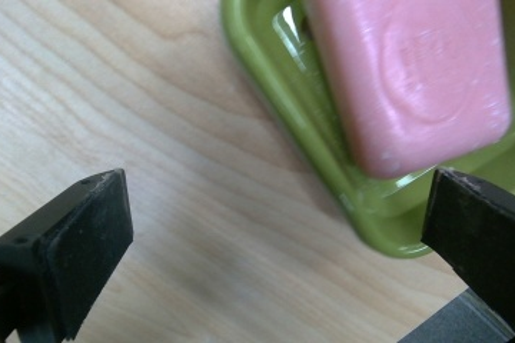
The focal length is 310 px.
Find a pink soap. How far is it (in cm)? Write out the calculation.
Pixel: (412, 52)
Endpoints: (332, 90), (506, 73)
Span in pixels = √((506 − 332)² + (90 − 73)²) = 175 px
True span ≈ 5.8 cm
Depth = focal length × true span / span in pixels = 310 × 5.8 / 175 = 10.3 cm
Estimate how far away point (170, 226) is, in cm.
15.7
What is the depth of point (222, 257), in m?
0.164
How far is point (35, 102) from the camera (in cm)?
13.5
